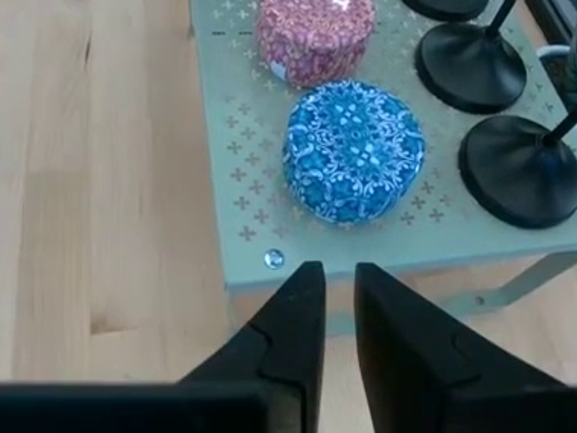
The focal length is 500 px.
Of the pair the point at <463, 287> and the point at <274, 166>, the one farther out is the point at <463, 287>.
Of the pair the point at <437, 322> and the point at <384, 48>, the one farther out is the point at <384, 48>.
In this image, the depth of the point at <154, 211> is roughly 37 cm.
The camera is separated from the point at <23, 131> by 39 cm.
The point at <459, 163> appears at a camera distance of 26 cm.
